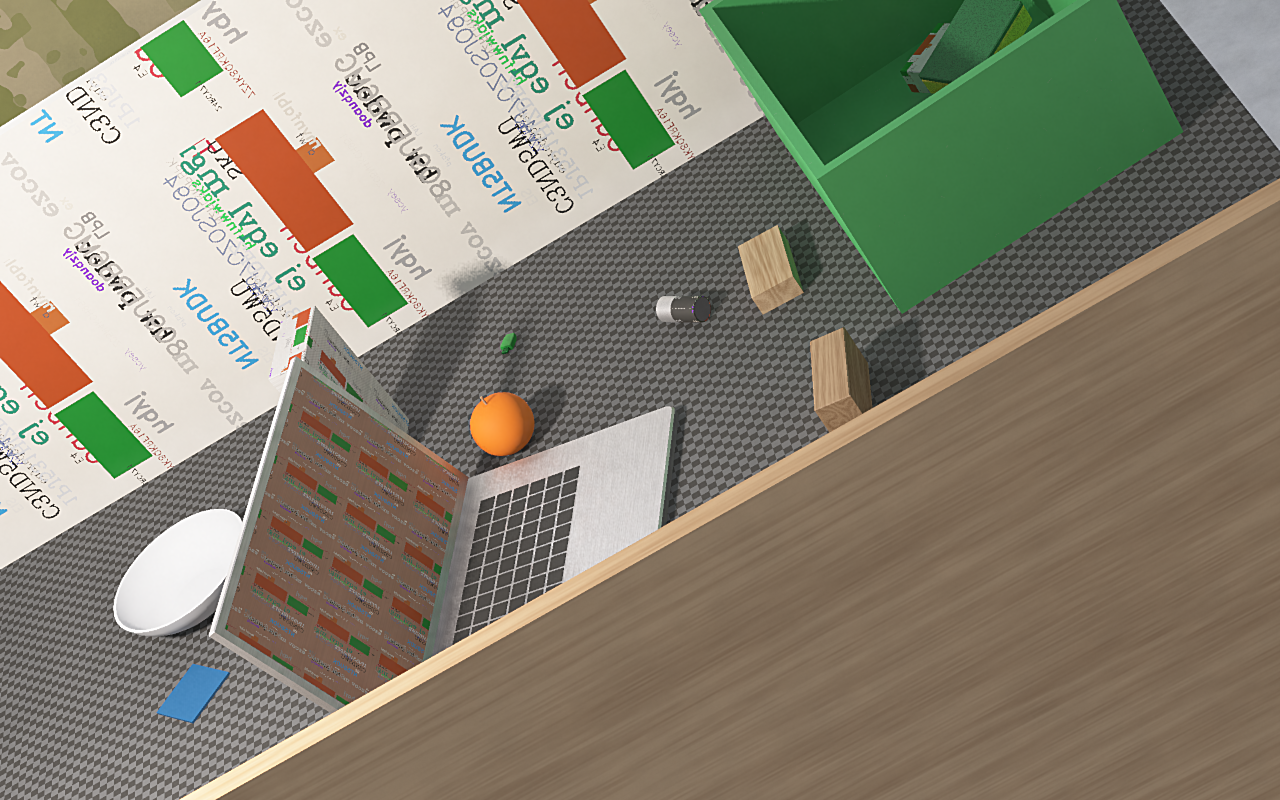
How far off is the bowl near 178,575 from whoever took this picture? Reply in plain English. Somewhere near 8.2 ft.
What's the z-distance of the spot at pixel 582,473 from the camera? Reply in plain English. Its depth is about 7.4 ft.
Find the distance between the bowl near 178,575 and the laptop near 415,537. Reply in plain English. approx 1.3 ft
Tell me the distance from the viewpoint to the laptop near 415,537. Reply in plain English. That's 7.4 ft.
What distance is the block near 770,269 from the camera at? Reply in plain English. I'd say 7.6 ft.
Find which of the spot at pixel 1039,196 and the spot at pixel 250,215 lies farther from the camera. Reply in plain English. That's the spot at pixel 250,215.
